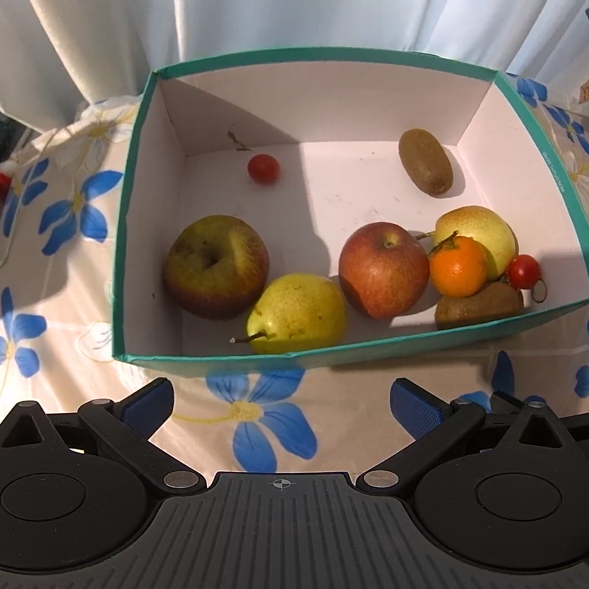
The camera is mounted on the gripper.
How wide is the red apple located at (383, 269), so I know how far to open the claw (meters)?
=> 0.061 m
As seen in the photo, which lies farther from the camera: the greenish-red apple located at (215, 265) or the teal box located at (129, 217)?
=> The greenish-red apple, it's more distant.
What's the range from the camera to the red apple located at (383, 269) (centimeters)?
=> Maybe 19.7 cm.
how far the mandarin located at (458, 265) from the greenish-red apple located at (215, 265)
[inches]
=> Somewhere around 5.9 in.
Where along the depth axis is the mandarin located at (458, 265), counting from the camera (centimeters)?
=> Maybe 18.7 cm.
